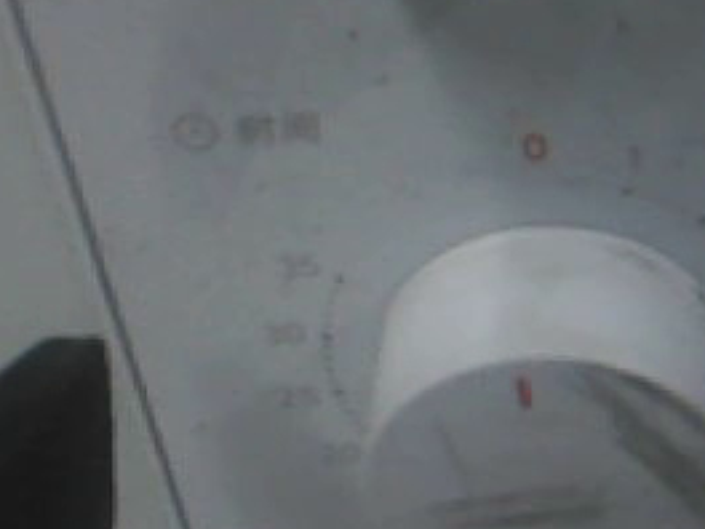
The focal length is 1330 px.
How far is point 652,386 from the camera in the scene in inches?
4.75

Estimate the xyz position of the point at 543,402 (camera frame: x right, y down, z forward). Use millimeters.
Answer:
(17, 12, 123)

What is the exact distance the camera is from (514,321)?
0.123 metres

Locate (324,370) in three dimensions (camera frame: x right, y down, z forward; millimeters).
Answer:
(-3, 11, 148)

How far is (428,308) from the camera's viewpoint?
0.431 ft

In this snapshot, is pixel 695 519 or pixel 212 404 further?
pixel 212 404

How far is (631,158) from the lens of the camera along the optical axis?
0.405ft

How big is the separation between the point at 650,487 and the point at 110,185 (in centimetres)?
6.0

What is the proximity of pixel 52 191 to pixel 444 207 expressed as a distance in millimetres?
39

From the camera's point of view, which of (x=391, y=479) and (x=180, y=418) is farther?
(x=180, y=418)

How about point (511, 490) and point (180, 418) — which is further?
point (180, 418)

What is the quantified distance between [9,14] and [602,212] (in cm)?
5.8

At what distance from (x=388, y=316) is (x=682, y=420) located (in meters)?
0.033

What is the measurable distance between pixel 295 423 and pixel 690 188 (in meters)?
0.054

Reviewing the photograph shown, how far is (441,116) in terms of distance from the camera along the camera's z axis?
12.3cm

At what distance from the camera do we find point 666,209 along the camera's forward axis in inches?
5.00

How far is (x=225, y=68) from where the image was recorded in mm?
123

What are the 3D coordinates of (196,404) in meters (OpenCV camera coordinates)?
(-0.017, 0.015, 0.155)

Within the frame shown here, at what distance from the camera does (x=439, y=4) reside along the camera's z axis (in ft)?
0.377

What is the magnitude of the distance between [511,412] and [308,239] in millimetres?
27

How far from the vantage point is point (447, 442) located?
12.8 centimetres
